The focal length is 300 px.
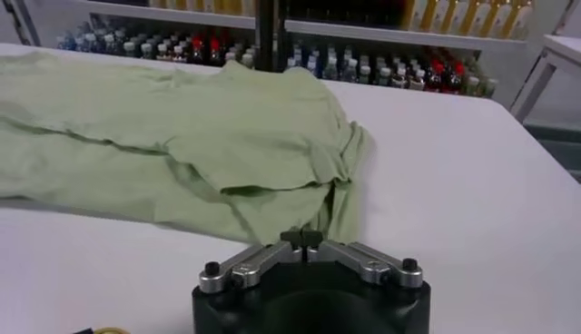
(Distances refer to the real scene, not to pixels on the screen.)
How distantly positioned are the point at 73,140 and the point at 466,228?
0.415 meters

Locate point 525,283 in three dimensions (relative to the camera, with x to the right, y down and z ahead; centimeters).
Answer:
(18.5, 9.0, 23.9)

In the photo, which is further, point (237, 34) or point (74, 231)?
point (237, 34)

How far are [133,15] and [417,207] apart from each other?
128.9 cm

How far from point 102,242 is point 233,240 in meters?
0.105

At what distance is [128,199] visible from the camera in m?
0.272

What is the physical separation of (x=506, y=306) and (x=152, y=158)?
346 mm

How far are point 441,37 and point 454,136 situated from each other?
0.865m

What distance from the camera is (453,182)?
1.077 ft

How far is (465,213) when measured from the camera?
0.966ft

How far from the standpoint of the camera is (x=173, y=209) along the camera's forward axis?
0.880ft

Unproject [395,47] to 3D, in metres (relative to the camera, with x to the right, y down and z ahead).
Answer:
(0.455, -0.552, 1.343)

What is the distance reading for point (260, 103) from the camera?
42.6cm

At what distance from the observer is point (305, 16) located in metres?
1.117

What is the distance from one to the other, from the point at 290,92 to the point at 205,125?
15.1 centimetres

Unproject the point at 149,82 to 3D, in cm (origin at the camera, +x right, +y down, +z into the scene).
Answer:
(-21.3, -13.0, 44.0)

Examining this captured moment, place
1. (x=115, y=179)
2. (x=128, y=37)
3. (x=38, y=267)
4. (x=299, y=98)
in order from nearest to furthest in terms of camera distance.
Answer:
(x=38, y=267) → (x=115, y=179) → (x=299, y=98) → (x=128, y=37)

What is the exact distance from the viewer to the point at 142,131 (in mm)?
344

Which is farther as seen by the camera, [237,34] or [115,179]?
[237,34]

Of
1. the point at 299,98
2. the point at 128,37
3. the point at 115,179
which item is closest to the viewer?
the point at 115,179

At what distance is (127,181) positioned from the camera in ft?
0.961

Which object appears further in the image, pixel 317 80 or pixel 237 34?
pixel 237 34

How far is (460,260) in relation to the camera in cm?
25.2
